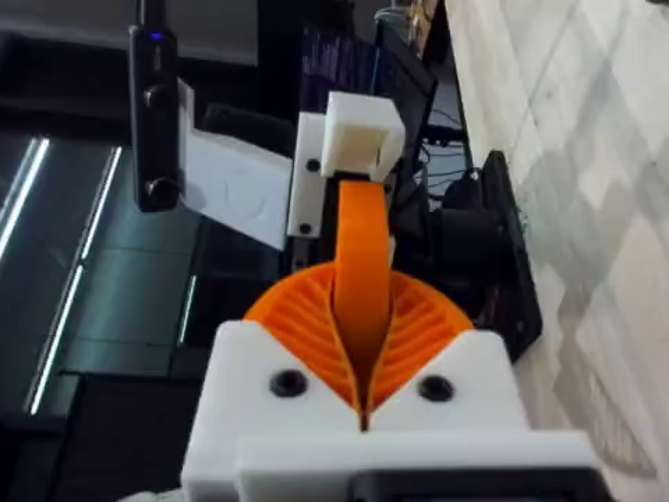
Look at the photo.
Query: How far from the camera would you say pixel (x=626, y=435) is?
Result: 273 mm
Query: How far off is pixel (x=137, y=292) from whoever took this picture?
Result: 3164 mm
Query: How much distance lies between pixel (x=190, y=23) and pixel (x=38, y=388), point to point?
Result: 2217 mm
